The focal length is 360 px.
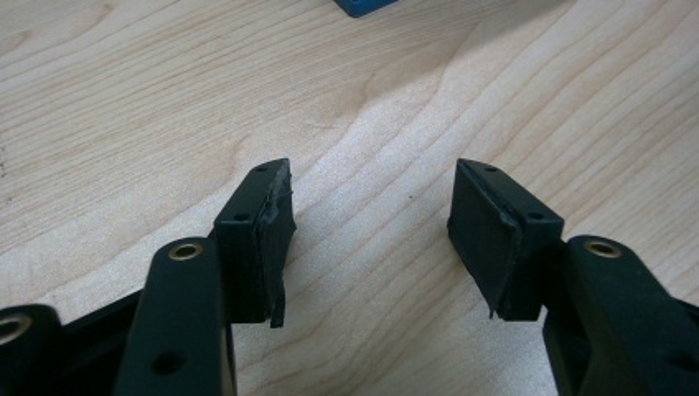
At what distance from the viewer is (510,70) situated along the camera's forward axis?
139 millimetres

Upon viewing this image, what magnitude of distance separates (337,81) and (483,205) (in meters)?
0.078

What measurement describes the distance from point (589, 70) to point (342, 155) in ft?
0.346

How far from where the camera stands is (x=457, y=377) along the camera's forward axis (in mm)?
90

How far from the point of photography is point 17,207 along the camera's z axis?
11.0cm

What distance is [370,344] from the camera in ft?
0.306

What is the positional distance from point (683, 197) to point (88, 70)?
0.703 ft

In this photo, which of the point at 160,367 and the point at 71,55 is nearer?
the point at 160,367

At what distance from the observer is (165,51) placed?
141 mm

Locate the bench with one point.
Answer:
(165, 98)

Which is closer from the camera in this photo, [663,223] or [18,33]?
[663,223]

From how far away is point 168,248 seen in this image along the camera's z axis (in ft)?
0.230

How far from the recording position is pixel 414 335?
94 millimetres

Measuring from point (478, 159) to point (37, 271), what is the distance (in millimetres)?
138

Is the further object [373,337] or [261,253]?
[373,337]

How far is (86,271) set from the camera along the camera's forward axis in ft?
0.331

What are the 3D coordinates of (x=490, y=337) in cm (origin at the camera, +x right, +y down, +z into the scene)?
(3.8, 3.7, 9.5)

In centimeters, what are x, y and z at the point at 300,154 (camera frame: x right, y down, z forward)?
(-1.6, -1.4, 12.0)
